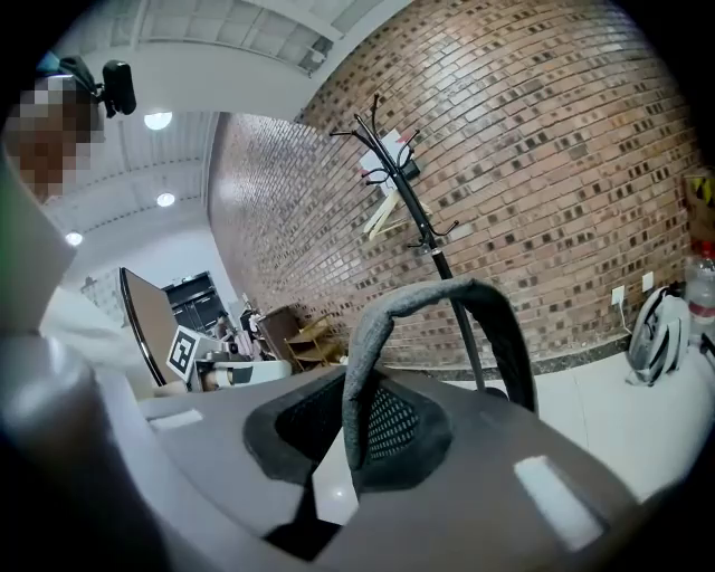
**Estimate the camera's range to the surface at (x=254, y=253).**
That's 264 centimetres.

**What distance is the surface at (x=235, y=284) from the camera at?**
That's 475 centimetres.

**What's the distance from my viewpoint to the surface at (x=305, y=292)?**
I'd say 191 centimetres.

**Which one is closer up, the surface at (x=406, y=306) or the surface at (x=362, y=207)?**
Closer: the surface at (x=406, y=306)

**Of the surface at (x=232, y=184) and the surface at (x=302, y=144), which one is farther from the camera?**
The surface at (x=232, y=184), by depth.

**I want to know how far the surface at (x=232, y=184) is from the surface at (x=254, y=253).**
Somewhere around 141 centimetres.

